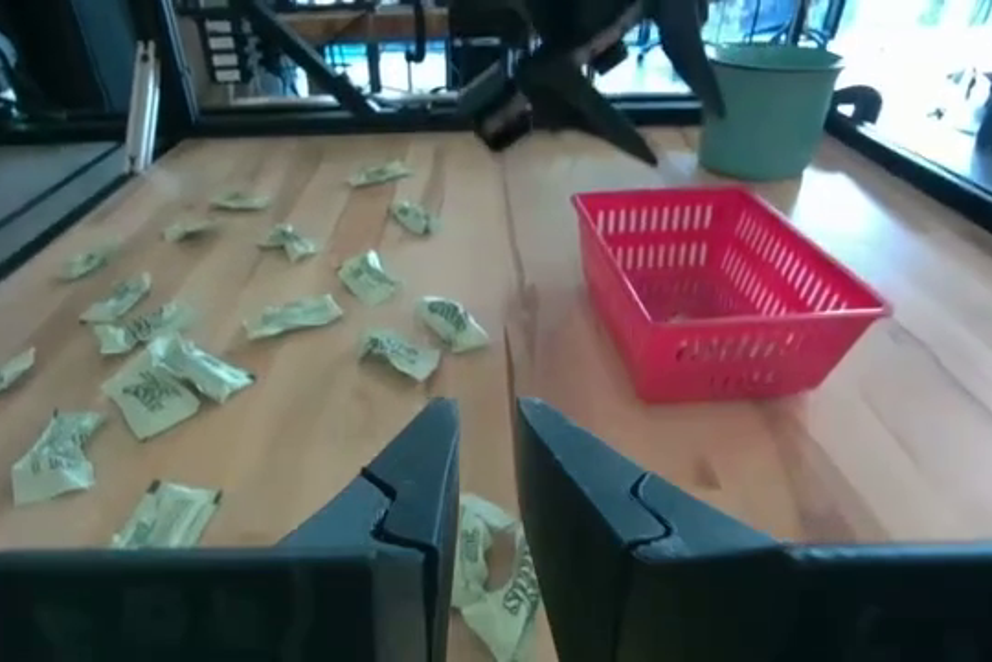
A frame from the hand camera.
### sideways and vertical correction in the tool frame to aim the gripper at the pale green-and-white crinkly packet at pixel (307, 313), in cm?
9.4 left, 6.7 down

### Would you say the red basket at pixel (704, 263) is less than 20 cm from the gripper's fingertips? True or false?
false

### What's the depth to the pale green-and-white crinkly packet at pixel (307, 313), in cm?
37.2

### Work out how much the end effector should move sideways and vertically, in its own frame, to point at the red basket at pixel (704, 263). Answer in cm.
16.3 right, 4.4 down

